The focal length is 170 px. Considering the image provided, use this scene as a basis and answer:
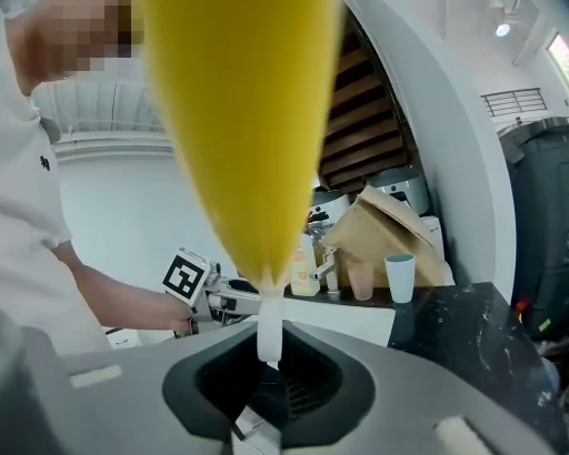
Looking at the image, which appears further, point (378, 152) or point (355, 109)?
point (378, 152)

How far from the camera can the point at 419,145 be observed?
1.629 m

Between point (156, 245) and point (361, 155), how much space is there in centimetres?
291.4

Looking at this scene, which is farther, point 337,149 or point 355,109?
point 337,149

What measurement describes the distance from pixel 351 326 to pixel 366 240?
0.267 m

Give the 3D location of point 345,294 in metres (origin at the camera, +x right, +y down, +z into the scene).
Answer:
(0.213, 0.231, 0.540)

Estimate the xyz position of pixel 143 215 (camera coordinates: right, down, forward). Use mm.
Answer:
(-1752, -180, 1722)

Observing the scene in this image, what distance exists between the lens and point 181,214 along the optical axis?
210.3 centimetres

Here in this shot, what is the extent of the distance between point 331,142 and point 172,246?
8.162ft

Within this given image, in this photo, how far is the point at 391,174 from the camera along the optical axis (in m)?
1.274

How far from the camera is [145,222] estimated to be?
1.719 metres

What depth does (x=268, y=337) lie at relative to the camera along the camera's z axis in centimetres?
7.8

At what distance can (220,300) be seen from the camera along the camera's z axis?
236 millimetres

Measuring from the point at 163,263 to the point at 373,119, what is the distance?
3027 millimetres

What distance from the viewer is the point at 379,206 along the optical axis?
43.6 centimetres

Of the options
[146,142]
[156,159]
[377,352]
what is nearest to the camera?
[377,352]

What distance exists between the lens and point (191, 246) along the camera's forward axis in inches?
83.21

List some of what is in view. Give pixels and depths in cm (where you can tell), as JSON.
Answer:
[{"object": "pale blue cup", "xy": [400, 276], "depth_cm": 37.9}, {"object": "yellow handle", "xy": [243, 109]}, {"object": "pink cup", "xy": [361, 281], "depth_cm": 48.2}]
